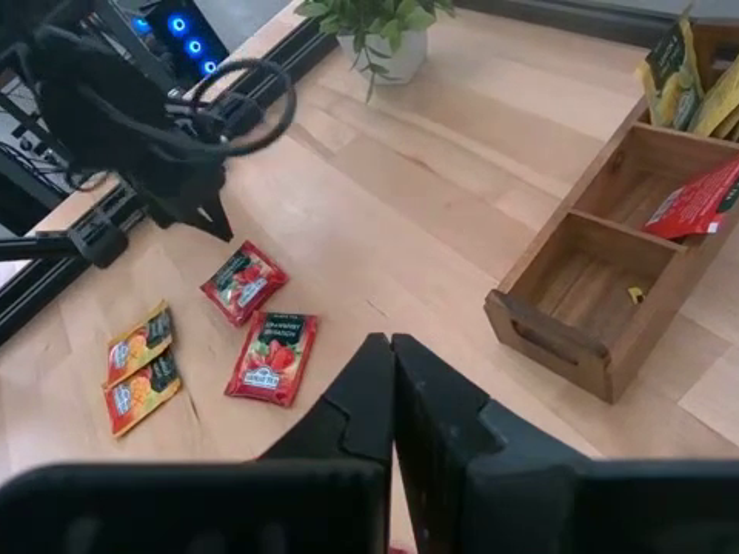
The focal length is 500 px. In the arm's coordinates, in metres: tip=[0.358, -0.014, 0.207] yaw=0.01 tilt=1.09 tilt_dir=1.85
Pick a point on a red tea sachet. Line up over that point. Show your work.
Red tea sachet: at (696, 206)
Going straight down, the gripper lands at: (557, 536)
Gap right in the image ≈ 0.118 m
Gap up in the image ≈ 0.148 m
Image right, in the arm's axes = (cos(yaw), sin(yaw)) = (cos(0.01), sin(0.01)) = (1.000, 0.010)
Image up, in the arm's axes = (-sin(yaw), cos(yaw)) = (-0.010, 1.000)
Move = gap right * image right + gap up * image up = 0.118 * (1.000, 0.010) + 0.148 * (-0.010, 1.000) = (0.117, 0.149) m
Goal = tip + move = (0.358, -0.014) + (0.117, 0.149) = (0.475, 0.135) m
Distance to move = sqrt(0.117^2 + 0.149^2) = 0.189 m
Lined up already (within 0.02 m)? 0.189 >= 0.02, so no
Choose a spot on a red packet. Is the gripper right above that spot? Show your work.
Red packet: at (279, 343)
Going straight down, the gripper lands at: (557, 536)
Gap right in the image ≈ -0.178 m
Gap up in the image ≈ 0.154 m
Image right, in the arm's axes = (cos(yaw), sin(yaw)) = (cos(0.01), sin(0.01)) = (1.000, 0.010)
Image up, in the arm's axes = (-sin(yaw), cos(yaw)) = (-0.010, 1.000)
Move = gap right * image right + gap up * image up = -0.178 * (1.000, 0.010) + 0.154 * (-0.010, 1.000) = (-0.180, 0.152) m
Goal = tip + move = (0.358, -0.014) + (-0.180, 0.152) = (0.178, 0.138) m
Distance to move = sqrt((-0.180)^2 + 0.152^2) = 0.236 m
Lined up (within 0.02 m)? 0.236 >= 0.02, so no
